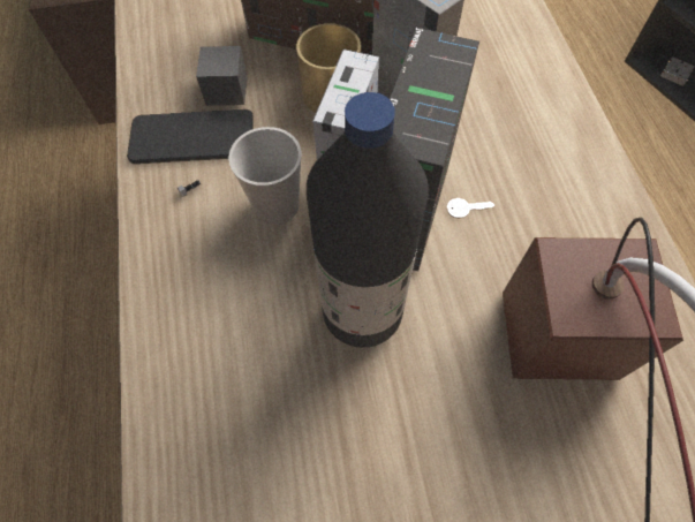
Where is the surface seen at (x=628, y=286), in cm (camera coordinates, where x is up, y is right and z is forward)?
(-2.2, 24.1, 47.5)

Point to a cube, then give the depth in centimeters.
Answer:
(221, 75), 69.3 centimeters

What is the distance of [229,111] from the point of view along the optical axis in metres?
0.72

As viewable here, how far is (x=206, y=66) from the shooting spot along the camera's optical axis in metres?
0.70

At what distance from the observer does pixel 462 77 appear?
1.617 ft

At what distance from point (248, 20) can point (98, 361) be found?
3.577 feet

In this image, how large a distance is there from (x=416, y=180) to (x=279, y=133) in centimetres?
26.3

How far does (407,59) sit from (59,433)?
135.5 centimetres

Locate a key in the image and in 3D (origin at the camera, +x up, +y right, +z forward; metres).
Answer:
(465, 207), at (0.063, 0.140, 0.658)

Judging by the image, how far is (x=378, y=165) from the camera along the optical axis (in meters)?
0.35

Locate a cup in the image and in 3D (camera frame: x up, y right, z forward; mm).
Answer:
(269, 165), at (110, -90, 640)

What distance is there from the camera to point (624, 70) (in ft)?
6.43

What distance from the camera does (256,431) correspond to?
547 mm

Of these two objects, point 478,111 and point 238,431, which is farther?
point 478,111

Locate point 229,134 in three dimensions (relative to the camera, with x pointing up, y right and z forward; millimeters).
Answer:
(161, -150, 706)

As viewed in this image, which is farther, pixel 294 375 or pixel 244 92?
pixel 244 92

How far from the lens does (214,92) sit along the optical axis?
2.357 ft

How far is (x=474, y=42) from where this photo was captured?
0.51m

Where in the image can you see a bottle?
(365, 224)

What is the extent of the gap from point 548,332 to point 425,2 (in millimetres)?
347

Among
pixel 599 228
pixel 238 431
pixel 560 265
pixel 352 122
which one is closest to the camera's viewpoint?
pixel 352 122
